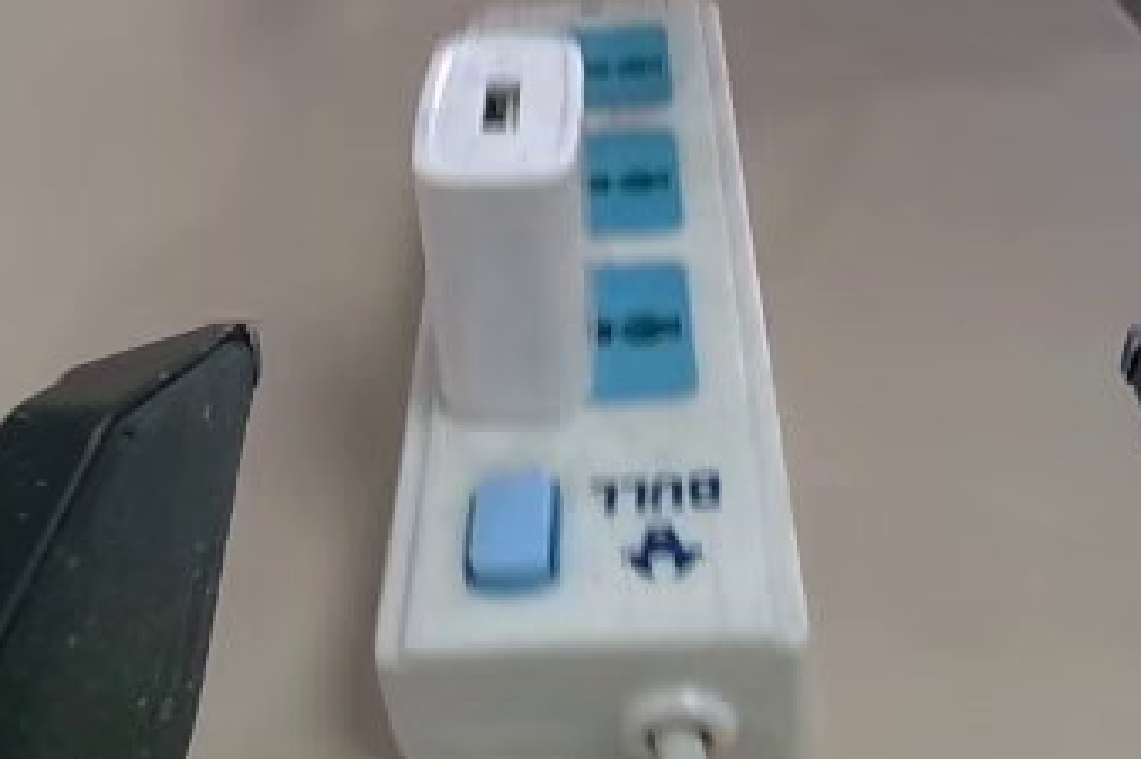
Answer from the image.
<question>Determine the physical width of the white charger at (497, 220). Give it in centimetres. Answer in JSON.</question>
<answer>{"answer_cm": 2.3}</answer>
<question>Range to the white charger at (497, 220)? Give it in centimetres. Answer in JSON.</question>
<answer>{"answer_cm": 18.2}</answer>
